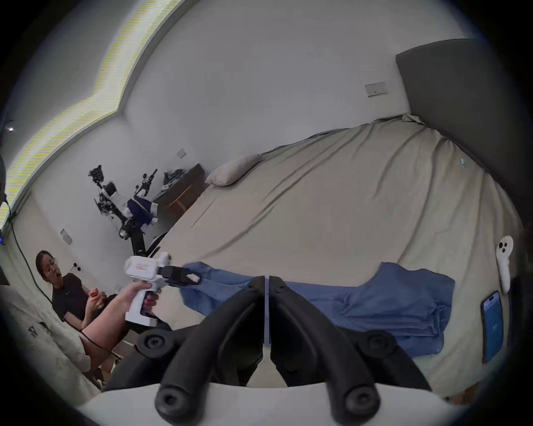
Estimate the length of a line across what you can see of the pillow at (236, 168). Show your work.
Real size ≈ 49.2 cm
Endpoints: (211, 184), (260, 154)
Size in pixels = √((260 − 211)² + (184 − 154)²) = 57 px
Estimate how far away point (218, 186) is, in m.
1.379
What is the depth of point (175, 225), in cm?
119.9
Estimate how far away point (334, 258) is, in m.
0.359
